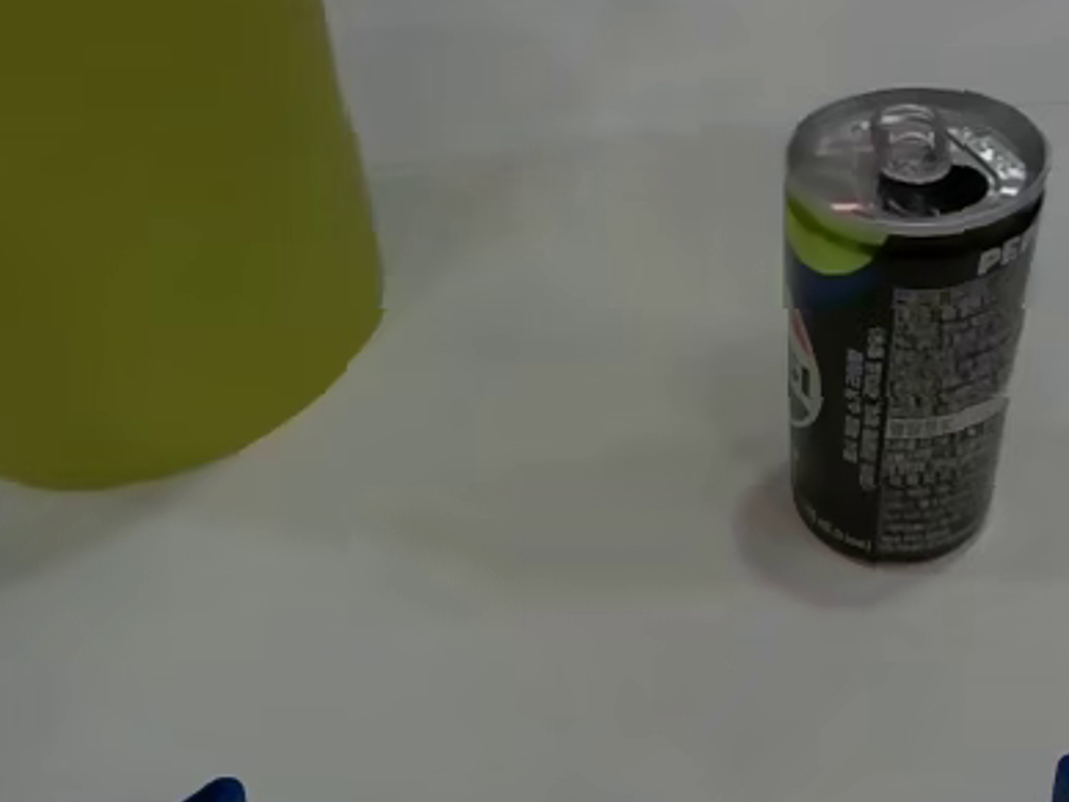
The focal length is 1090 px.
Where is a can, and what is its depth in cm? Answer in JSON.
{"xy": [905, 249], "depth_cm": 20.3}
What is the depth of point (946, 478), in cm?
25.0
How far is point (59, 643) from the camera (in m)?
0.292
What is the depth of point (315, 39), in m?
0.307
